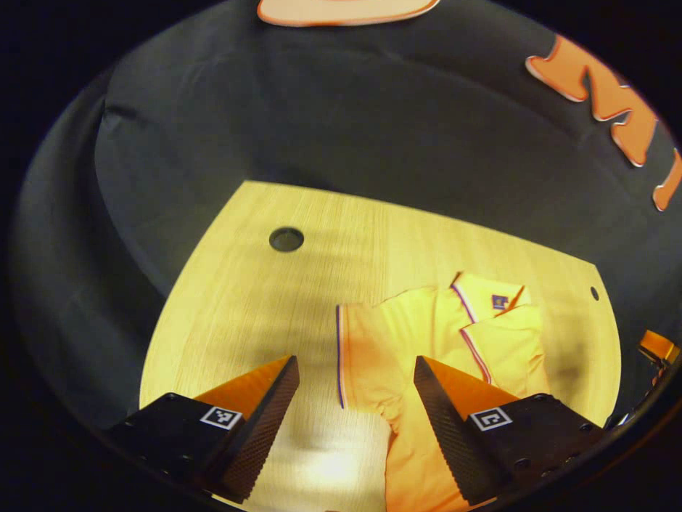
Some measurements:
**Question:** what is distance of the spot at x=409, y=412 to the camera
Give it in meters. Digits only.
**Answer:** 0.215

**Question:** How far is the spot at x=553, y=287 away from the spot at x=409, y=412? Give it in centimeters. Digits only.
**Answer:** 46.5

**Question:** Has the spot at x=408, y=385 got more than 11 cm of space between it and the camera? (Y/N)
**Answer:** Y

